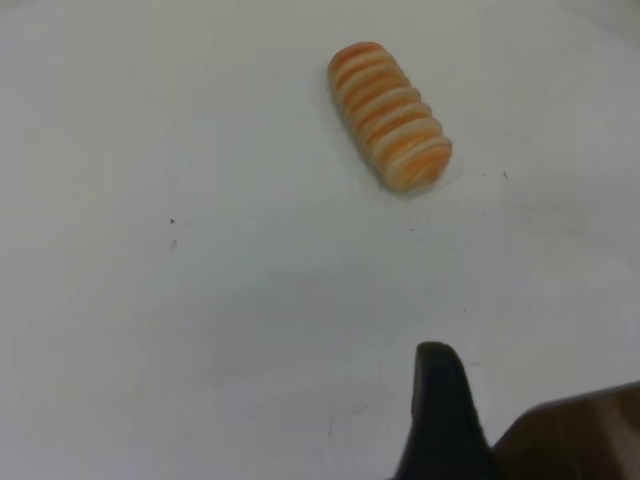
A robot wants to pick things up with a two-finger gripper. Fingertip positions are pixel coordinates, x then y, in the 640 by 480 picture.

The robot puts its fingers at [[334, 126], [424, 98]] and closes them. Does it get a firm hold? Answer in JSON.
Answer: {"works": true}

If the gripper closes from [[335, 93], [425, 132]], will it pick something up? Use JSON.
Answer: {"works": false, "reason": "too_narrow"}

